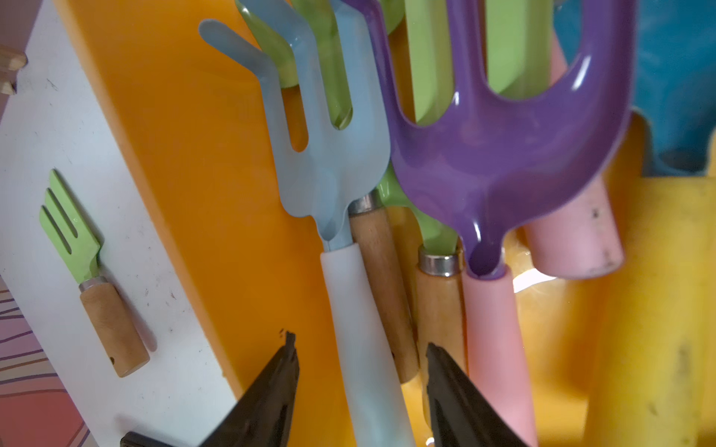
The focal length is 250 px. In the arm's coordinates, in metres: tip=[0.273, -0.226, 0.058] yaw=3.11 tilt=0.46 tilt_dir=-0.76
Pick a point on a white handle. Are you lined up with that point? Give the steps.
White handle: at (360, 310)
Spot straight below the gripper: (358, 360)
Error right in the image ≈ -0.001 m
Error up in the image ≈ 0.017 m
Image right, in the arm's axes = (cos(yaw), sin(yaw)) = (cos(3.11), sin(3.11)) = (-1.000, 0.032)
Image up, in the arm's axes = (-sin(yaw), cos(yaw)) = (-0.032, -1.000)
Move = error right × image right + error up × image up = -0.001 × (-1.000, 0.032) + 0.017 × (-0.032, -1.000) = (0.000, -0.017) m
Target = tip + move = (0.273, -0.226) + (0.000, -0.017) = (0.273, -0.243) m
Distance to move = √(0.000² + (-0.017)²) = 0.017 m
Lined up (within 0.02 m)? 0.017 < 0.02, so yes
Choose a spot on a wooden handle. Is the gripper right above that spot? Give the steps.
Wooden handle: at (115, 328)
Spot straight below the gripper: (358, 360)
Error right in the image ≈ -0.237 m
Error up in the image ≈ -0.056 m, ignoring height (the point only appears above the landing spot because of the viewpoint)
Image right, in the arm's axes = (cos(yaw), sin(yaw)) = (cos(3.11), sin(3.11)) = (-1.000, 0.032)
Image up, in the arm's axes = (-sin(yaw), cos(yaw)) = (-0.032, -1.000)
Move = error right × image right + error up × image up = -0.237 × (-1.000, 0.032) + (-0.056) × (-0.032, -1.000) = (0.239, 0.048) m
Target = tip + move = (0.273, -0.226) + (0.239, 0.048) = (0.512, -0.178) m
Distance to move = √(0.239² + 0.048²) = 0.244 m
Lined up (within 0.02 m)? 0.244 ≥ 0.02, so no
